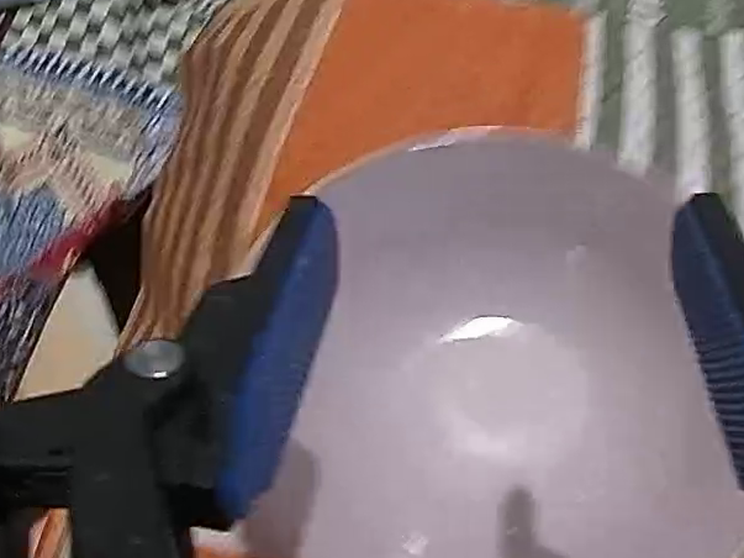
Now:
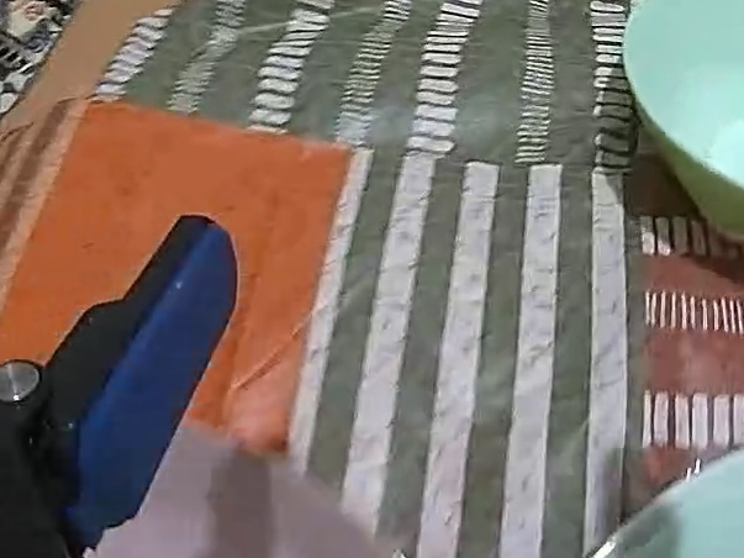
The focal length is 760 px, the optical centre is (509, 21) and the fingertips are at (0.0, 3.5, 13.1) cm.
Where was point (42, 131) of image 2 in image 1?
out of view
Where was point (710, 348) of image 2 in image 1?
out of view
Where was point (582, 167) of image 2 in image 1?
out of view
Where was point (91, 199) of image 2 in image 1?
[368, 46]
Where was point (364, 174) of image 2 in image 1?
[600, 32]
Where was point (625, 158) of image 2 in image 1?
out of view
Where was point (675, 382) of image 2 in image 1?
out of view
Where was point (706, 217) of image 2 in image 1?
out of view
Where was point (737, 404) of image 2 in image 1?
out of view
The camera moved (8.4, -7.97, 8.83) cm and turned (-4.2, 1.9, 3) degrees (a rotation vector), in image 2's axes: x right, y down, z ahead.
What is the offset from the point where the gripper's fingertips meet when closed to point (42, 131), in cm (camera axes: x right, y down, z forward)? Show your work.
Match in image 1: out of view, so can't triangulate
Estimated depth ≈ 27.0 cm
Right of the camera ≈ -19.4 cm
Down from the camera ≈ 4.6 cm
From the fingertips = (right, down, depth) - fingertips = (-19.4, 4.6, 27.0) - (0.0, 3.5, 13.1) = (-19.4, 1.1, 13.9) cm
Is that point where the fingertips would close? no
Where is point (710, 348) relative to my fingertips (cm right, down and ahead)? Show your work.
Match in image 1: out of view, so can't triangulate
Estimated depth ≈ 22.6 cm
Right of the camera ≈ 6.6 cm
Down from the camera ≈ 10.7 cm
From the fingertips = (right, down, depth) - fingertips = (6.6, 10.7, 22.6) - (0.0, 3.5, 13.1) = (6.6, 7.2, 9.5) cm
Is that point where the fingertips would close? no
